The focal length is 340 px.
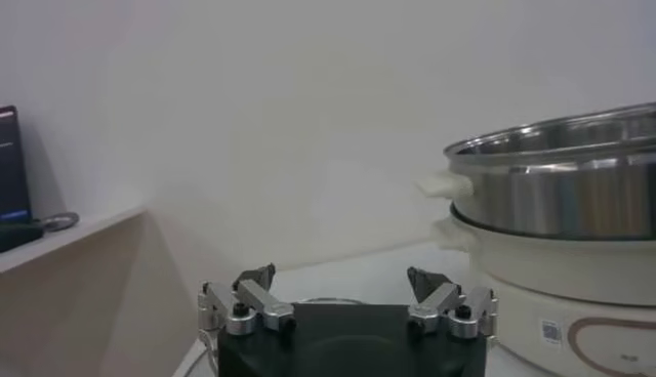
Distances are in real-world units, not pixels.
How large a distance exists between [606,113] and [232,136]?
0.61 m

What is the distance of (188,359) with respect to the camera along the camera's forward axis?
18.63 inches

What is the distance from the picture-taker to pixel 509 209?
310mm

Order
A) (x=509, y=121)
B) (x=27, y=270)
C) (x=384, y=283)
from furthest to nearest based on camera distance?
1. (x=27, y=270)
2. (x=509, y=121)
3. (x=384, y=283)

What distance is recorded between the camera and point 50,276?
71.7cm

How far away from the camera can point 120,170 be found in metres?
0.69

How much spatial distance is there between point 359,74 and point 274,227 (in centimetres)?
34.6

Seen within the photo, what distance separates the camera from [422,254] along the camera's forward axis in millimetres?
635

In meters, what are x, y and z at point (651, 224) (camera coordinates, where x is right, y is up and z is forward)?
(0.230, -0.022, 0.239)

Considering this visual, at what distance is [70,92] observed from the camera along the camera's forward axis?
66.3 centimetres

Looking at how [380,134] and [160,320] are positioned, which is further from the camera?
[160,320]

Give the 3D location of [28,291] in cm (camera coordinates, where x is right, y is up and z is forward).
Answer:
(-64.7, -21.0, 72.3)

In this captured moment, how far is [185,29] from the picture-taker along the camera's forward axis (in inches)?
24.93

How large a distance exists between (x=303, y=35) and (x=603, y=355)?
0.62 m

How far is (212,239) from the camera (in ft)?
2.32

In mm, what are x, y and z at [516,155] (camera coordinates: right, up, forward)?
(163, 34, 291)

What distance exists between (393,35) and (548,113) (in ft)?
1.09

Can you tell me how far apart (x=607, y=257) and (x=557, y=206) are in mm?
51

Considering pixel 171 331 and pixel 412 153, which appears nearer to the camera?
pixel 412 153

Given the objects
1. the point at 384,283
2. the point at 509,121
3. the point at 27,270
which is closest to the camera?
the point at 384,283

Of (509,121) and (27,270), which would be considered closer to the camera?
(509,121)

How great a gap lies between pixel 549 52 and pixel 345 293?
57.4cm

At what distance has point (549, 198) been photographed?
27.9 cm
